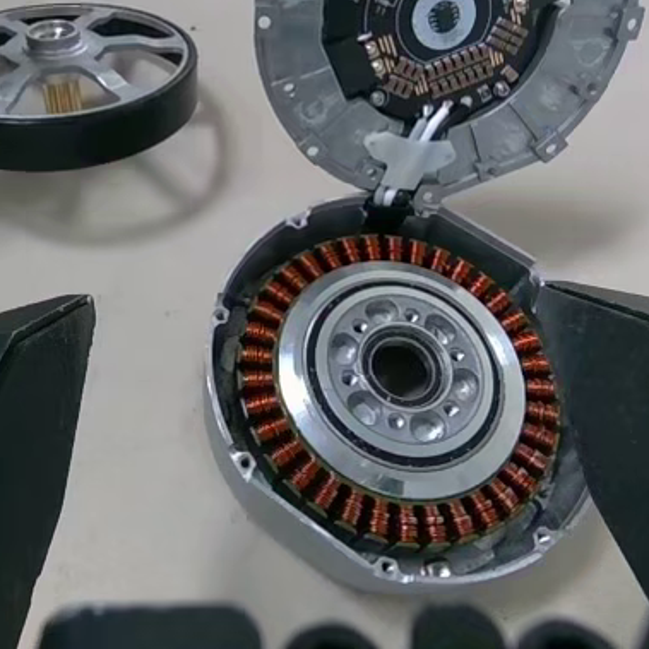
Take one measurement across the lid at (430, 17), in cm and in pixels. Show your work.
Physical span ≈ 9.4 cm
Edges: (257, 17), (643, 17)
Span in the image = 643 - 257 = 386 px
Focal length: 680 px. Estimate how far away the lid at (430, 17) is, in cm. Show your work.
Depth = focal length × physical span / span in the image = 680 × 9.4 / 386 = 16.6 cm
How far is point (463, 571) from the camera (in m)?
0.141
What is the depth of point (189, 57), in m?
0.207
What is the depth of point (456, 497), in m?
0.147
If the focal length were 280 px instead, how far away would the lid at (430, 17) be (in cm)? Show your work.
Depth = focal length × physical span / span in the image = 280 × 9.4 / 386 = 6.8 cm
